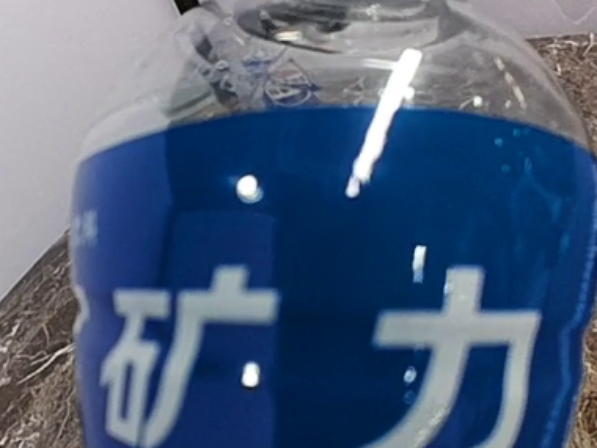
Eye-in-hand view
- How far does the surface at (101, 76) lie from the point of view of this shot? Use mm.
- approx. 779 mm
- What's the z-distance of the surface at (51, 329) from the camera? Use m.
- approx. 0.479 m
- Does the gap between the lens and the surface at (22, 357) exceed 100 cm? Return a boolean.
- false
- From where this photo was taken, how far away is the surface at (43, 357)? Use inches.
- approx. 17.5 in
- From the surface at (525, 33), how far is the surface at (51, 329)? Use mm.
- approx. 764 mm
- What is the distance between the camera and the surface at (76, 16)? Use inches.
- approx. 29.0 in
